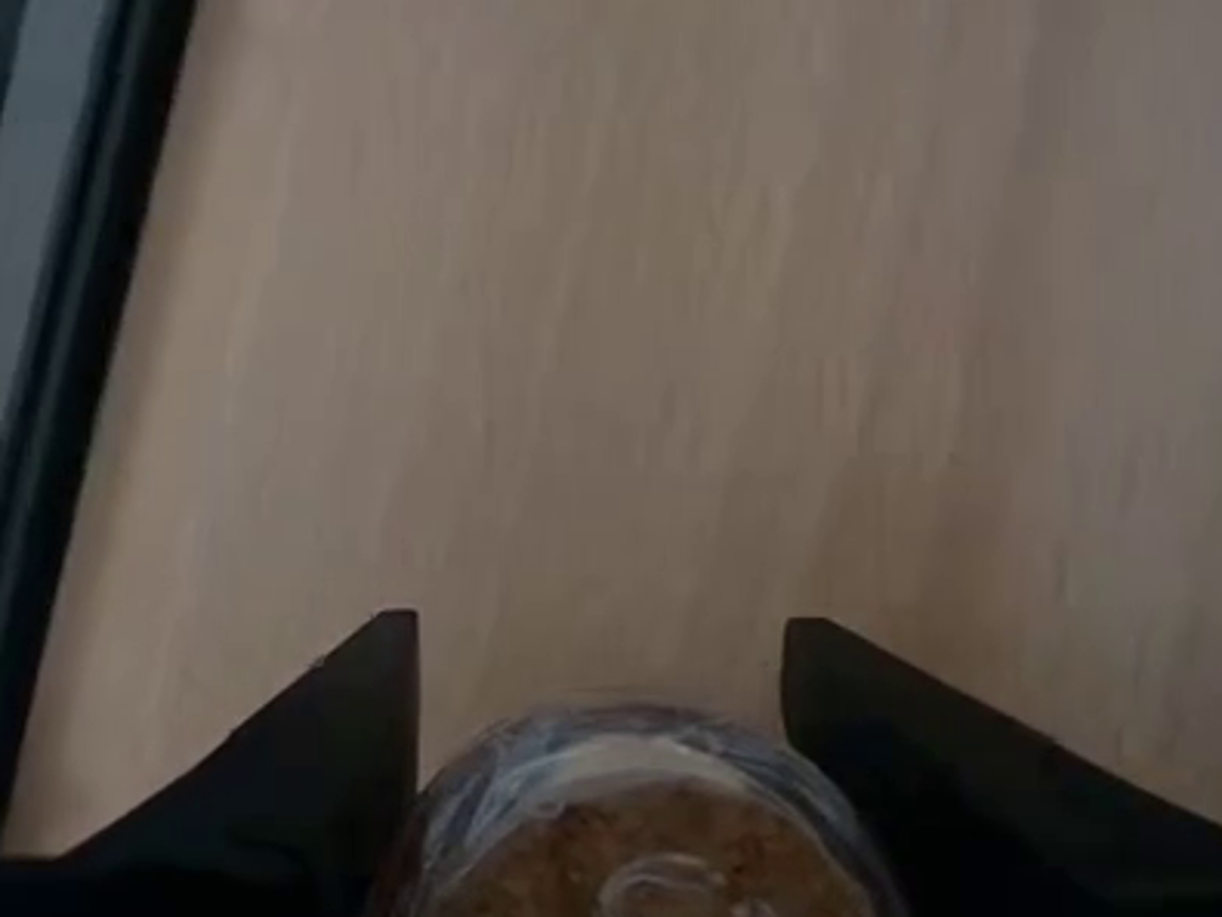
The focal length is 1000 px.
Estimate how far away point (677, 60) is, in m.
0.137
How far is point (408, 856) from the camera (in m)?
0.074
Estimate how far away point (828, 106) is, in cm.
12.9
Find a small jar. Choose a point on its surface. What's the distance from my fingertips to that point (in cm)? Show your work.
Where the fingertips would meet: at (621, 668), depth ≈ 11.0 cm
Small jar: at (643, 890), depth ≈ 6.6 cm
Forward = object depth − fingertip depth = 6.6 − 11.0 = -4.4 cm
Right of the fingertips ≈ -0.3 cm
Down from the fingertips ≈ 0.7 cm
Distance = √(forward² + right² + down²) = √((-4.4)² + (-0.3)² + 0.7²) = 4.5 cm
